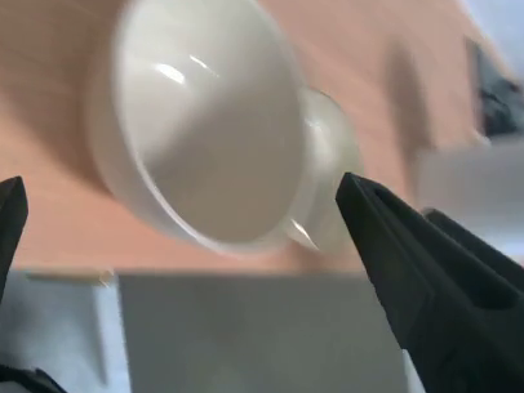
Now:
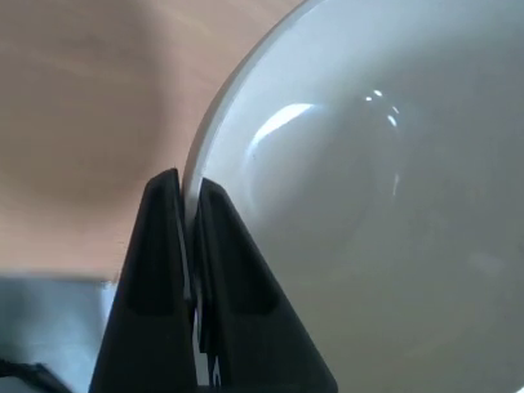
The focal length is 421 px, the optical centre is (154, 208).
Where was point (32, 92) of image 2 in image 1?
[39, 117]
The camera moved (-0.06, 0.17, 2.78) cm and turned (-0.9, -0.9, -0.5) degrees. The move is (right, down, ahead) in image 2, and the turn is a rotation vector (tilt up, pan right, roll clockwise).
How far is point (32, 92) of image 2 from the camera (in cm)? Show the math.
Match in image 1: (39, 117)
Lens distortion: small
Corrected for the turn = (39, 117) rotated by (0.9, 0.9, 0.5) degrees = (47, 109)
Parallax in y = 109 - 92 = 17 px
Pixels from centre = 109 - 208 = -99 px
Depth = (focal length * move down - pixels from centre * move ahead) / parallax = (421 * 0.17 - (-99) * 2.78) / 17 = (71.57 - (-275.22)) / 17 = 346.79 / 17 = 20.4 cm
